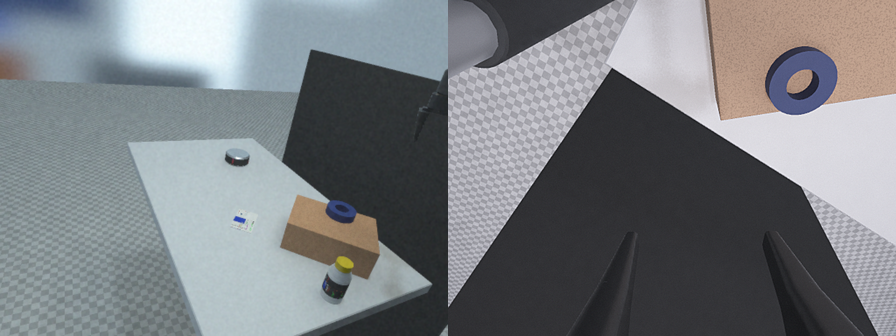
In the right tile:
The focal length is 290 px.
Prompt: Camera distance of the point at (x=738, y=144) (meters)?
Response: About 0.442m from the camera.

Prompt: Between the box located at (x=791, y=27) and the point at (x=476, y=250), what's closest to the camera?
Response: That would be the box located at (x=791, y=27).

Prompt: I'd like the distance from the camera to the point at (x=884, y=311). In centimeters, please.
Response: 210.5cm from the camera.

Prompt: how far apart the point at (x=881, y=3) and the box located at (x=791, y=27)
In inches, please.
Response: About 3.1in apart.

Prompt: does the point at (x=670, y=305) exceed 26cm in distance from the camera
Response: yes

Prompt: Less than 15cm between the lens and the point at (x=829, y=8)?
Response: no

